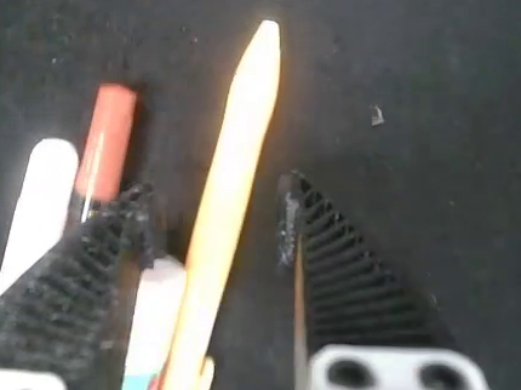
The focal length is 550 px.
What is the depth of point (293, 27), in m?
0.134
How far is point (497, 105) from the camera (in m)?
0.141
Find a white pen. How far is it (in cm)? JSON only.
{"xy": [36, 212], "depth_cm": 12.5}
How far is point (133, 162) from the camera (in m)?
0.136
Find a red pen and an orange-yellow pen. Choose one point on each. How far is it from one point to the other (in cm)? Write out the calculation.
Red pen: pixel (106, 147), depth ≈ 12.5 cm
Orange-yellow pen: pixel (241, 121), depth ≈ 13.0 cm
Difference in the image plane ≈ 3.2 cm
Depth difference = 13.0 − 12.5 = 0.5 cm
Distance = √(difference in the image plane² + depth difference²) = √(3.2² + 0.5²) = 3.2 cm
